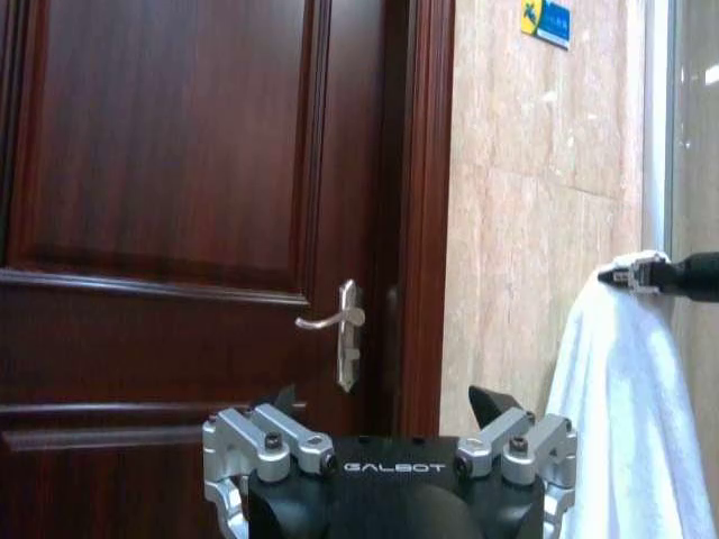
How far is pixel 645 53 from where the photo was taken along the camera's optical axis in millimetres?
800

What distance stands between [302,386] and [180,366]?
0.625 feet

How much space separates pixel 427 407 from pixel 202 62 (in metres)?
0.546

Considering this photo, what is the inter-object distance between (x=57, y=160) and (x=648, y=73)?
43.48 inches

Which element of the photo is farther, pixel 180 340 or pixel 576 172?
pixel 576 172

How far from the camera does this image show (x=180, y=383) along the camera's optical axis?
1.849ft

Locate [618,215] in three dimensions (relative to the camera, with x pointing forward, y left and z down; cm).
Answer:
(74.3, -52.3, -10.0)

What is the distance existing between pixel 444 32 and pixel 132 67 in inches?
19.48

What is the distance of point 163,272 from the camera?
56.1 cm

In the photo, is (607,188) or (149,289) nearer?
(149,289)

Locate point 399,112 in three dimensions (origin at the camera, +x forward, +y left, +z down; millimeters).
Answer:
(648, -67, -221)

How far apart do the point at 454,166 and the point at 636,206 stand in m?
0.440

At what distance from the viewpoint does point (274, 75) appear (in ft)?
2.079

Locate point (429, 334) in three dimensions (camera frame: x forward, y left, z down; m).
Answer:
(0.573, -0.106, 0.063)

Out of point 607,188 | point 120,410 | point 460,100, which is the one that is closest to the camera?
point 120,410

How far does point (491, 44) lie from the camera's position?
66.1cm

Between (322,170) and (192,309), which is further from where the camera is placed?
(322,170)

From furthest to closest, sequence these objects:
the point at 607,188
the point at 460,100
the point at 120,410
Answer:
the point at 607,188 → the point at 460,100 → the point at 120,410

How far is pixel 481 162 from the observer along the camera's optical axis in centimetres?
64.0

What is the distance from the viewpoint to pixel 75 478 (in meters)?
0.518

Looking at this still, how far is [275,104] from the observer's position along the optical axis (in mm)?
631

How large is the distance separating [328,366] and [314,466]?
51.4cm

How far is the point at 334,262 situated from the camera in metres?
0.651
